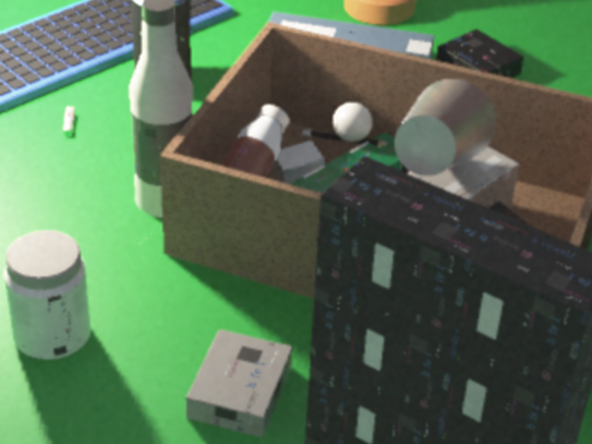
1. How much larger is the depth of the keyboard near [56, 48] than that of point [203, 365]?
0.39 meters
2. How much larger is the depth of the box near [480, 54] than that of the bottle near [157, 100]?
0.30 meters
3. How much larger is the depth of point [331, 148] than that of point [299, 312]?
0.19 meters
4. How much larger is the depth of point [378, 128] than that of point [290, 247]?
0.20 meters
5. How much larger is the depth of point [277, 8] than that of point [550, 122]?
0.32 meters
